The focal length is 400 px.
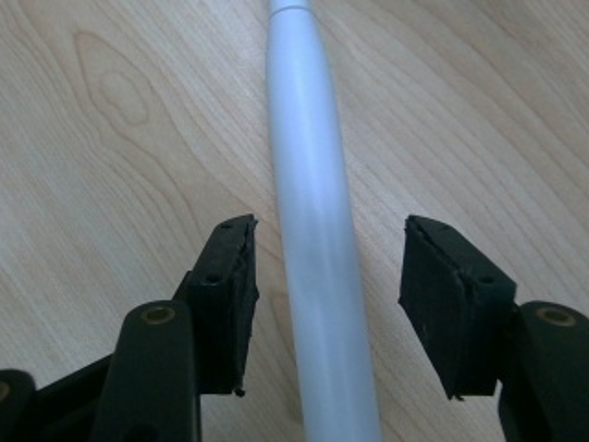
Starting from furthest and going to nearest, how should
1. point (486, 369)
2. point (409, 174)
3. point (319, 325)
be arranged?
point (409, 174), point (319, 325), point (486, 369)

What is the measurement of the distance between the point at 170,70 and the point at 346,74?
0.223 ft

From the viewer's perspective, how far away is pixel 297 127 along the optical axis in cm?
13.5

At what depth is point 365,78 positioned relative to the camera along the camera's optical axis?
15.2cm

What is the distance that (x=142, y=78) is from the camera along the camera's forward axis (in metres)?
0.154

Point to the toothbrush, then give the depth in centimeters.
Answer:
(311, 229), 13.3 centimeters

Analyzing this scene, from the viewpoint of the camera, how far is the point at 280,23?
139 millimetres

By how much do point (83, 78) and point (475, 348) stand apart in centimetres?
16.1

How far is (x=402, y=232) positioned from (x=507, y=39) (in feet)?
0.278

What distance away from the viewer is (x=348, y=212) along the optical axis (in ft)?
0.453

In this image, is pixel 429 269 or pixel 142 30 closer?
pixel 429 269

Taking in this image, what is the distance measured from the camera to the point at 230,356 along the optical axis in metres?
0.074

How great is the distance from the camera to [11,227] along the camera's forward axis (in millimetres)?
152

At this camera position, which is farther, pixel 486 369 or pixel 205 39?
pixel 205 39

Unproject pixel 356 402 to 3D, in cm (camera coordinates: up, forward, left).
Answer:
(-5.8, 12.8, -2.0)

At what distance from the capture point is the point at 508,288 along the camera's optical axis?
0.068 m

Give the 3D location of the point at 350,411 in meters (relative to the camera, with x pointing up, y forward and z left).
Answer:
(-0.061, 0.127, -0.018)

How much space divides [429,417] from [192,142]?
0.444ft
